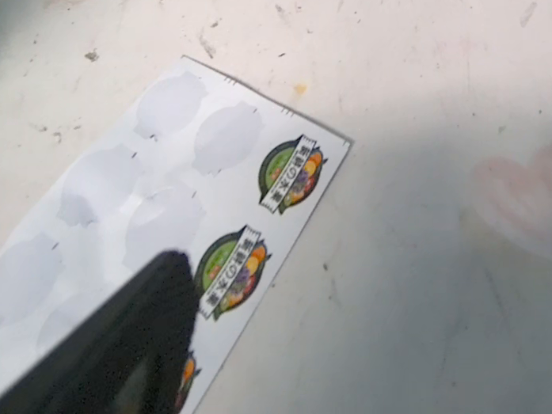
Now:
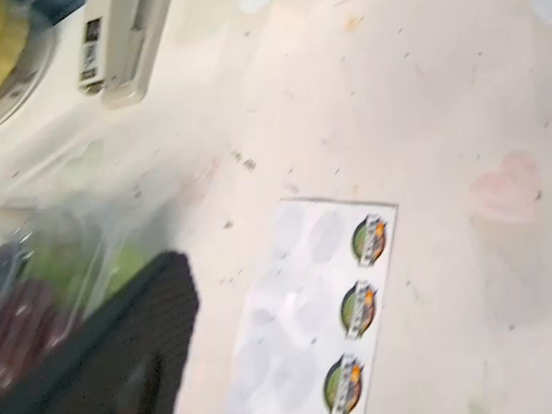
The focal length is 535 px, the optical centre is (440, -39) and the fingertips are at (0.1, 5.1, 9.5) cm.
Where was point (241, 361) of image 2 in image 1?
[8, 264]
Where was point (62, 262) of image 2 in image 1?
out of view
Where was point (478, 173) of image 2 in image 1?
[494, 153]
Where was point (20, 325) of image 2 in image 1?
out of view
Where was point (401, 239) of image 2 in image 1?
[339, 194]
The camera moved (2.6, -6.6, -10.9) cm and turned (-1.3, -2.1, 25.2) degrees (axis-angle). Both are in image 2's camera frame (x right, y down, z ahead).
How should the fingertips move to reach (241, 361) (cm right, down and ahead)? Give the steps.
Match in image 1: (8, 264)
Lens distortion: small, but non-square pixels can throw off triangulation
Estimated depth ≈ 27.4 cm
Right of the camera ≈ -10.2 cm
Down from the camera ≈ 19.1 cm
Offset = (right, down, depth) - fingertips = (-10.2, 19.1, 27.4) - (0.1, 5.1, 9.5) = (-10.3, 14.0, 17.9) cm
Would the fingertips close on that exact spot? no
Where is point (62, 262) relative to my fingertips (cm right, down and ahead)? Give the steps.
Match in image 1: out of view, so can't triangulate
Estimated depth ≈ 25.8 cm
Right of the camera ≈ -18.3 cm
Down from the camera ≈ 13.5 cm
Offset = (right, down, depth) - fingertips = (-18.3, 13.5, 25.8) - (0.1, 5.1, 9.5) = (-18.4, 8.4, 16.3) cm
Would the fingertips close on that exact spot? no
